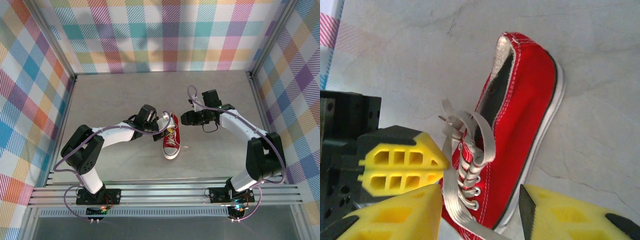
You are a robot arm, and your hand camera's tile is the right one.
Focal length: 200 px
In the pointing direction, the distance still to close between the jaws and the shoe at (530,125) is 8.6 centimeters.
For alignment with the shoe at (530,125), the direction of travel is right.
